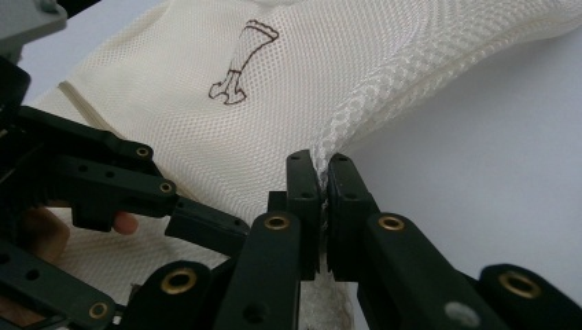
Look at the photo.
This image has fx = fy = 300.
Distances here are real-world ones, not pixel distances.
Prompt: Give me the direct distance from pixel (423, 140) to pixel (439, 209).
Response: 0.050 m

Prompt: Give me the direct distance from pixel (358, 226) to pixel (310, 182).
Response: 0.019 m

Prompt: Give me the direct distance from pixel (349, 112) to pixel (541, 257).
Response: 0.118 m

Prompt: Pixel (423, 140) is how far from the camera?
Response: 0.192 m

Prompt: Estimate the camera's range to pixel (439, 209).
Response: 0.162 m

